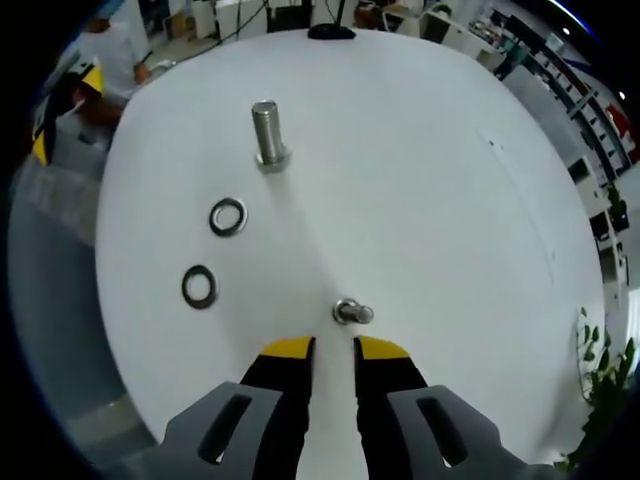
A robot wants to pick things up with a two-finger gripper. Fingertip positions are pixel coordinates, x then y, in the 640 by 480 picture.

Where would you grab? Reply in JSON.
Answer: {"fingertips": [[244, 143], [294, 132]]}

